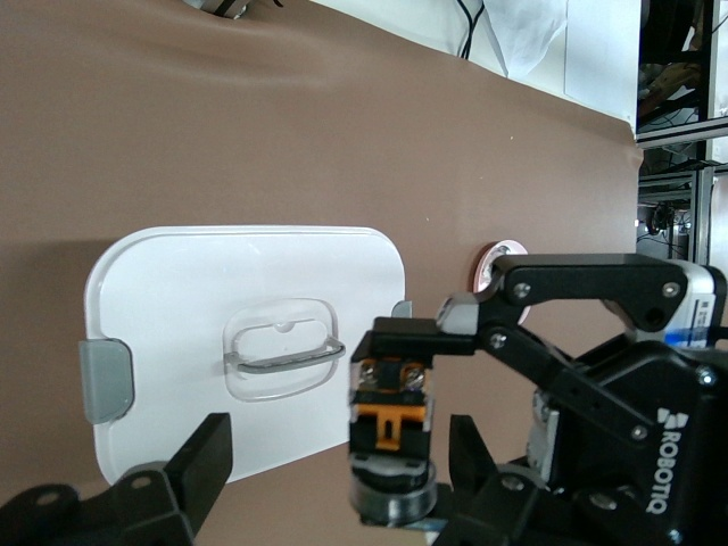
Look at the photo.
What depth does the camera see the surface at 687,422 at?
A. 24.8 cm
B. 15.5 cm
B
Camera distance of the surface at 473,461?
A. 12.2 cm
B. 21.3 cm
A
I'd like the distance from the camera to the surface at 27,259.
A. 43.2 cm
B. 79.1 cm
A
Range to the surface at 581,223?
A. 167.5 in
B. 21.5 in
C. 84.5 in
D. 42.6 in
D
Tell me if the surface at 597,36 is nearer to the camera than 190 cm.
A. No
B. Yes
B
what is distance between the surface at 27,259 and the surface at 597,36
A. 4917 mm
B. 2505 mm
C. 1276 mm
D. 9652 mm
C
